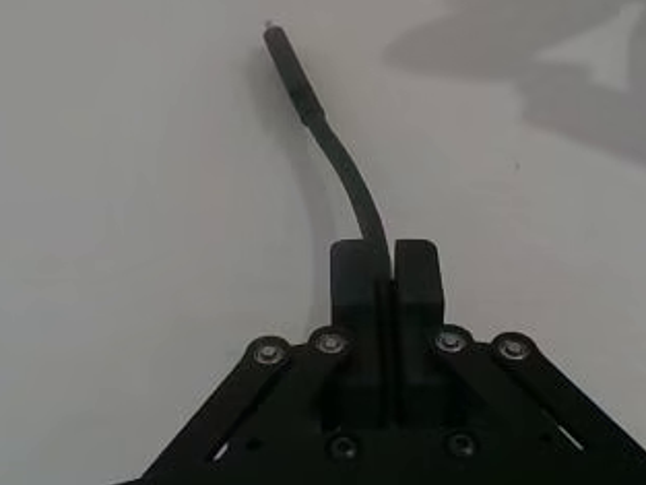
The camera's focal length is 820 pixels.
The depth of pixel [399, 54] is 0.256 metres.
Measured point to point, pixel [52, 302] and pixel [401, 395] are 0.118 metres apart.
From the viewpoint of this photo, pixel [457, 215] is 0.217 metres away.
Relative to the camera, pixel [477, 75] sits at a depth of 0.247 metres.
Measured in 3D, the distance from pixel [442, 60] to pixel [477, 75] is 0.013 metres.
